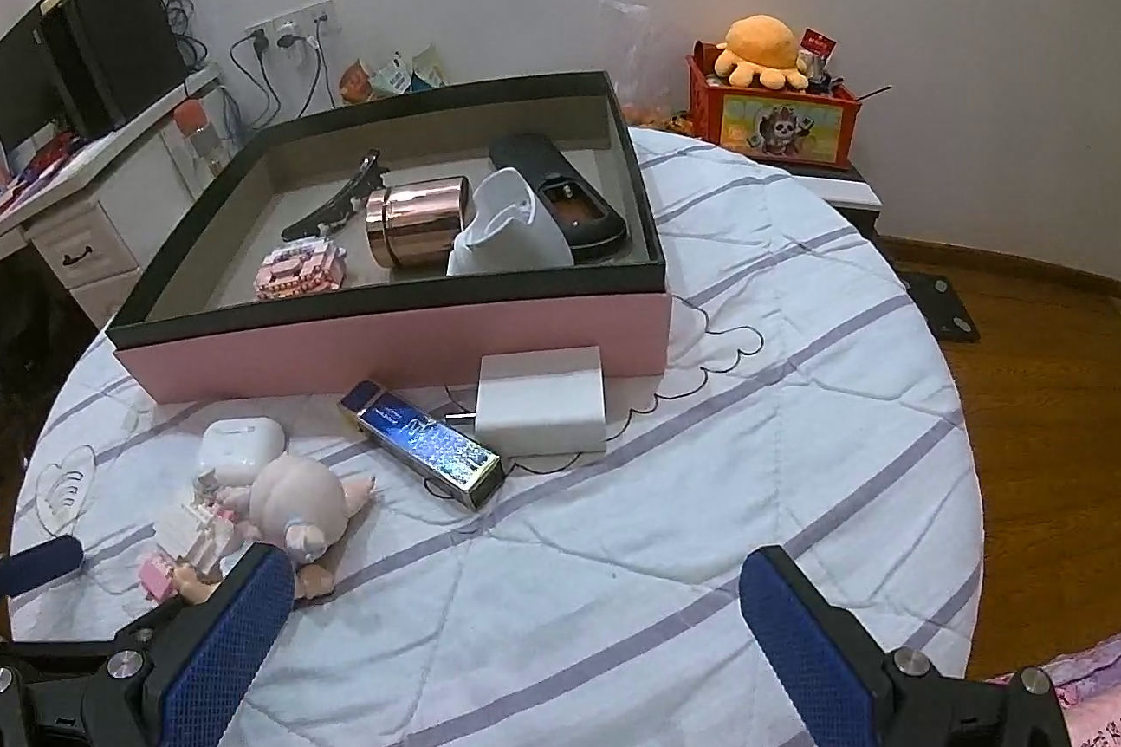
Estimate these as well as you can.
Prompt: Is the white adapter @ (540, 401) small enough across to fit a 8.9 cm opening? Return a boolean.
Response: true

